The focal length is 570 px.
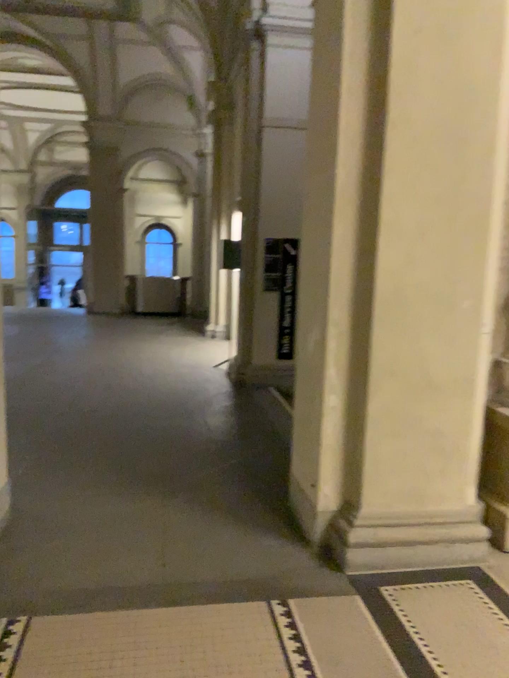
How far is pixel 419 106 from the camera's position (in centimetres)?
270

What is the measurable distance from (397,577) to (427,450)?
0.65 m

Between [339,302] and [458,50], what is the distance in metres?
1.32

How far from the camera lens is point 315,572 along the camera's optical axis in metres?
2.83

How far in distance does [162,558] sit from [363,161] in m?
2.27

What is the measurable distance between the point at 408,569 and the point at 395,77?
2.42 meters

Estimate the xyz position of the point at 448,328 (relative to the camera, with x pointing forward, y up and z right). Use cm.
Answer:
(288, 2, 99)

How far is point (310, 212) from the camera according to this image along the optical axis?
316 centimetres

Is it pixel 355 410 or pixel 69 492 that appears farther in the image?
pixel 69 492

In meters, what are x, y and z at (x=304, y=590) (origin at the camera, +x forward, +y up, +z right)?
(2.66, -1.22, 0.24)

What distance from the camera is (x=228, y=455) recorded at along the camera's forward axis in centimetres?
449

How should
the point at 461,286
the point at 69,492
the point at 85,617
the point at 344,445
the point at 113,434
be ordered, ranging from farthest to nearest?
the point at 113,434 → the point at 69,492 → the point at 344,445 → the point at 461,286 → the point at 85,617

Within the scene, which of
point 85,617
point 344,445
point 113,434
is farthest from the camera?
point 113,434

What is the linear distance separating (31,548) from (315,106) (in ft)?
9.15

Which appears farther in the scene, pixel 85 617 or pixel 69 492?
pixel 69 492

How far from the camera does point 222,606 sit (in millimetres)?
2504

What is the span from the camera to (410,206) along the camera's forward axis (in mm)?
2762

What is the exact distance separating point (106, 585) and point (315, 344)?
160 centimetres

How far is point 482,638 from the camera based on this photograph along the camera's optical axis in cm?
238

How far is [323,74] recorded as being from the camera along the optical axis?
301 cm

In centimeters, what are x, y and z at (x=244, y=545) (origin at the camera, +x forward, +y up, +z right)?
(307, -116, -5)

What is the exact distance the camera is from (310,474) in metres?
3.23

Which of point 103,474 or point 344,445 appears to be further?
point 103,474
